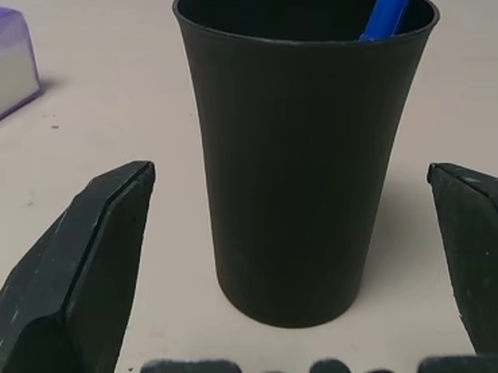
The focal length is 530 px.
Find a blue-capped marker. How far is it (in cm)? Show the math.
Position in the image: (388, 11)
Opposite edges: (372, 8), (402, 21)
Size in the image = √((402 - 372)² + (21 - 8)²) = 33 px
Physical size ≈ 1.1 cm
Distance from the camera = focal length · physical size / size in the image = 530 · 1.1 / 33 = 17.7 cm
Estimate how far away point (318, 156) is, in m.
0.16
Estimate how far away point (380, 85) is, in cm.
14.8
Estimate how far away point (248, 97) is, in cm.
15.0
